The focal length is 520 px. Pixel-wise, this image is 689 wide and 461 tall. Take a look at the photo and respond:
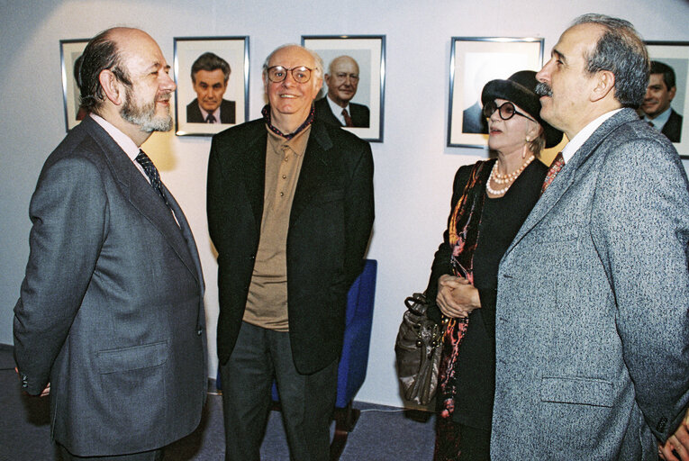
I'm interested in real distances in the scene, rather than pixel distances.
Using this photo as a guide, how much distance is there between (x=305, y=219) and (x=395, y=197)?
142 cm

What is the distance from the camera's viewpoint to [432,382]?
2.28 meters

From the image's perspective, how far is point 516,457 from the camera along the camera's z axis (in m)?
1.52

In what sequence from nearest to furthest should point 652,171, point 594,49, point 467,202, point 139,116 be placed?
1. point 652,171
2. point 594,49
3. point 139,116
4. point 467,202

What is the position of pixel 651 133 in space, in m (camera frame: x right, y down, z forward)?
(0.81, -0.25, 1.35)

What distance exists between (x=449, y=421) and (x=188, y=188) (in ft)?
8.68

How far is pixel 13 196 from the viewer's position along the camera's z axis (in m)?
4.32

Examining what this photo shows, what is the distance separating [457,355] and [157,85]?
60.3 inches

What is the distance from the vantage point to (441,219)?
3455 millimetres

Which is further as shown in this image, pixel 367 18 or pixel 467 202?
pixel 367 18

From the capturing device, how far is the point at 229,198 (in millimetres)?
2326

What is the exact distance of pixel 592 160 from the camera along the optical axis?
55.3 inches

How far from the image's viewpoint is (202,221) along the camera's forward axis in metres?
3.88

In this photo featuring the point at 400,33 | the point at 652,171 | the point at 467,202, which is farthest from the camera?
the point at 400,33

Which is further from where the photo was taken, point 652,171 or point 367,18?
point 367,18

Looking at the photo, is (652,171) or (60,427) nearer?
(652,171)

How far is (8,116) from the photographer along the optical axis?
425cm

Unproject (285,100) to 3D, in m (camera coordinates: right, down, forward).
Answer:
(-0.27, -0.59, 2.32)

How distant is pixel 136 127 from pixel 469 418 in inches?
64.4

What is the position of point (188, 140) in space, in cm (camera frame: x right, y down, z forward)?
(-116, -67, 384)

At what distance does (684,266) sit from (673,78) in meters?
2.28

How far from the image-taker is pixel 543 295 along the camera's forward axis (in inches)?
57.1

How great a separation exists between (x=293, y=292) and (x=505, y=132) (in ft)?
3.64
